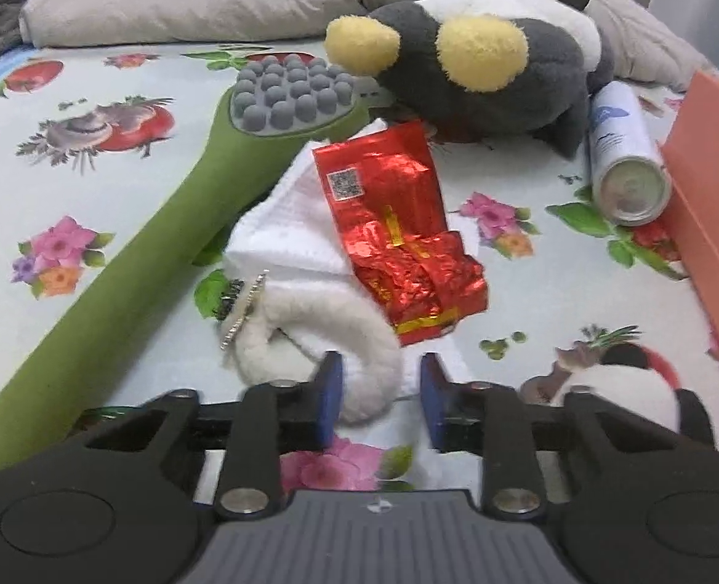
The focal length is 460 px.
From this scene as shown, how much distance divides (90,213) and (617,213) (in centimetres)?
34.5

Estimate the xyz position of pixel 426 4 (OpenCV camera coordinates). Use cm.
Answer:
(5.1, -22.6, 30.9)

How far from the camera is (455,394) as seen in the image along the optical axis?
0.106 m

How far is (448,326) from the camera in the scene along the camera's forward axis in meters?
0.204

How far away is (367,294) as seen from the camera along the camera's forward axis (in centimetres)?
20.3

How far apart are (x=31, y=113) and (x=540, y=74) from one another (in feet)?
1.266

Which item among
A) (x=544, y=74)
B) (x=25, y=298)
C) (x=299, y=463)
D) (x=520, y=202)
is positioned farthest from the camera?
(x=520, y=202)

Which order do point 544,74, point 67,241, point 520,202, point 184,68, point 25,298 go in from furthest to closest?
1. point 184,68
2. point 520,202
3. point 544,74
4. point 67,241
5. point 25,298

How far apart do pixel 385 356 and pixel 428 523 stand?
0.125 meters

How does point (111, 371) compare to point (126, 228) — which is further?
point (126, 228)

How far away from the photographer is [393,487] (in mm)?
156

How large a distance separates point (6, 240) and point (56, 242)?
3.5 cm

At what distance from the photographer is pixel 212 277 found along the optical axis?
211mm

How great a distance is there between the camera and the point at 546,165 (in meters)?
0.331

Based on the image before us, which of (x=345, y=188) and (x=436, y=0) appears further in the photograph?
(x=436, y=0)

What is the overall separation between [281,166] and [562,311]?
6.71 inches

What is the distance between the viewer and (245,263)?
19.7cm

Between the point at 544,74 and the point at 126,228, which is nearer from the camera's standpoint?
the point at 126,228

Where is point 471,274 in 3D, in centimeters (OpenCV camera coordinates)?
(5.2, -0.8, 20.9)

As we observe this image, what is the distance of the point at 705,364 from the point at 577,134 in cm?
21.8

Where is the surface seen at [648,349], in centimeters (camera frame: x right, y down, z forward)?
(15.6, 3.4, 21.4)

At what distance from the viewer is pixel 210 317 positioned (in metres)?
0.197

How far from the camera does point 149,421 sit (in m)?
0.085
